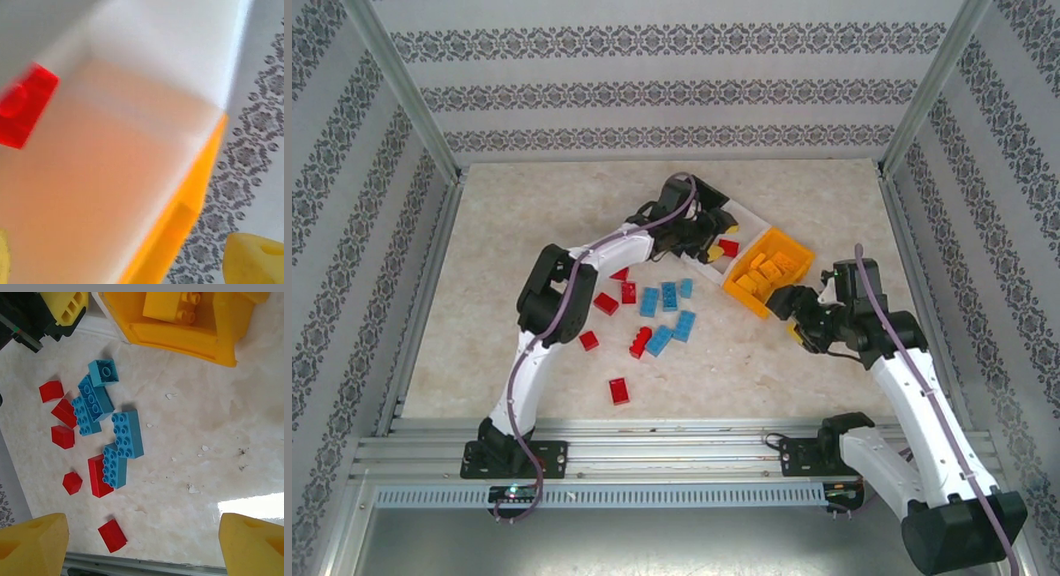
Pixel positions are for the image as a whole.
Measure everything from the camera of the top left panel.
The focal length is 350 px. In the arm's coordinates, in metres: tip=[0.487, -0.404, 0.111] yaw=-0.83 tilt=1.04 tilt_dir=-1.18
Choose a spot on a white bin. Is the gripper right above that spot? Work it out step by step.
White bin: at (131, 171)
Going straight down, the gripper lands at: (104, 239)
Offset right in the picture ≈ 0.043 m
Offset up in the picture ≈ -0.027 m (as if seen from straight overhead; perspective puts the point's pixel above the landing spot)
Picture right, in the arm's axes = (cos(yaw), sin(yaw)) = (cos(-0.83), sin(-0.83)) = (0.675, -0.738)
Picture up, in the arm's axes = (-sin(yaw), cos(yaw)) = (0.738, 0.675)
Move = offset right * picture right + offset up * picture up = 0.043 * (0.675, -0.738) + (-0.027) * (0.738, 0.675) = (0.009, -0.050) m
Target = tip + move = (0.487, -0.404) + (0.009, -0.050) = (0.496, -0.454) m
Distance to move = sqrt(0.009^2 + (-0.050)^2) = 0.051 m
Lined up (within 0.02 m)? 0.051 >= 0.02, so no
